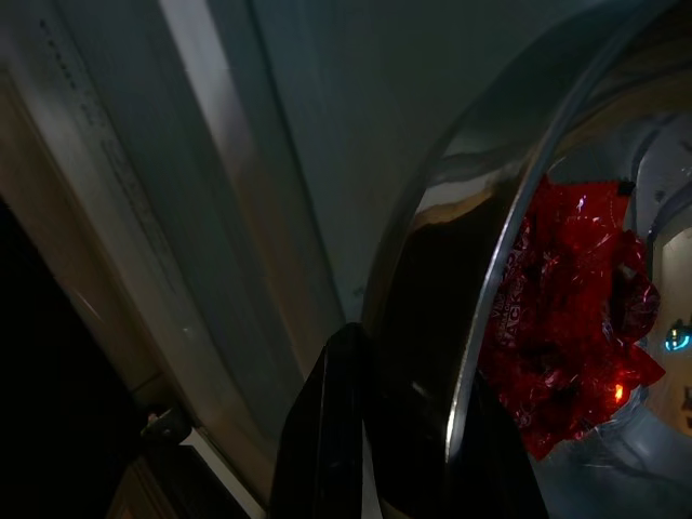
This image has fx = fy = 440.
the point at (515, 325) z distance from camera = 13.0 centimeters
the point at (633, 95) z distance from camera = 12.3 centimeters
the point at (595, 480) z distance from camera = 16.1 centimeters
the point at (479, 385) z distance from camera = 7.6 centimeters
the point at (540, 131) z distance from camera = 6.7 centimeters
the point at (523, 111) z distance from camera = 7.2 centimeters
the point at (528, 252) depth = 13.1 centimeters
